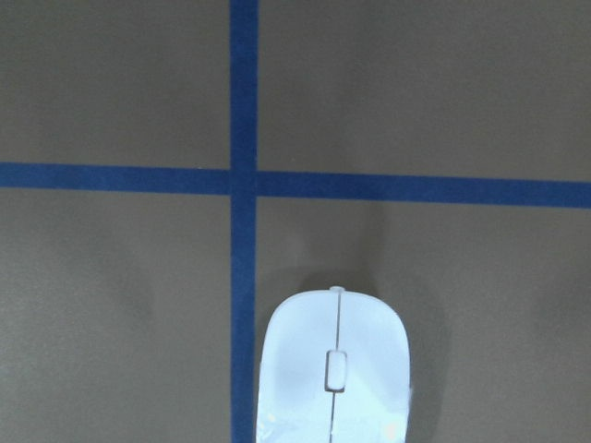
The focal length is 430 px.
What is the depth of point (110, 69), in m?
0.147
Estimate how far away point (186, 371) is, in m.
0.176
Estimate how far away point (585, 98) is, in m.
0.143
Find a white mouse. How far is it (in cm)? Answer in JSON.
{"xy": [335, 376], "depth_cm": 14.6}
